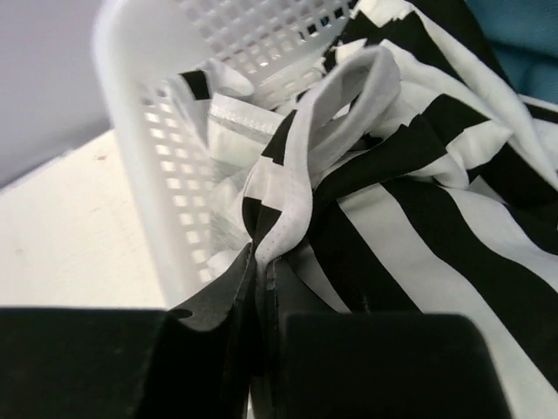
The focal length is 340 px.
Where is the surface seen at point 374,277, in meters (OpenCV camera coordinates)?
(0.038, 0.025, 0.138)

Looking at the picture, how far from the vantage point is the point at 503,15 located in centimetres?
16.8

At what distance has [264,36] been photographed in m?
0.238

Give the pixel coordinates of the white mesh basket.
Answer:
[131,113]

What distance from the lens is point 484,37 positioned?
17.2cm

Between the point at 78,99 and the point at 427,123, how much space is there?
27.7 cm

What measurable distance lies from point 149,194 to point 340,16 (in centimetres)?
18.1

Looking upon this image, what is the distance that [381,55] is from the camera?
128 millimetres

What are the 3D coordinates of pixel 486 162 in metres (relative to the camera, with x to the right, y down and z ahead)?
(0.100, -0.025, 0.163)

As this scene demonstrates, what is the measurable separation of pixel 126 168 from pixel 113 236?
6.15 inches

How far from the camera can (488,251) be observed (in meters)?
0.139

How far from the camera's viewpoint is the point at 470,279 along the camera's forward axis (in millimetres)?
133

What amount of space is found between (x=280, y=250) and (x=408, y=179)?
2.87 inches

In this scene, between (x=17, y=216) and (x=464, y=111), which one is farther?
(x=17, y=216)

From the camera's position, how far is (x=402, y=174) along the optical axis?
0.485 feet

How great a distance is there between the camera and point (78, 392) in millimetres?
29

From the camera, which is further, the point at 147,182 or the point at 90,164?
the point at 90,164

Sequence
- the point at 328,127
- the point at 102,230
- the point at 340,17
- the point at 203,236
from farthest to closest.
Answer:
the point at 102,230, the point at 340,17, the point at 203,236, the point at 328,127
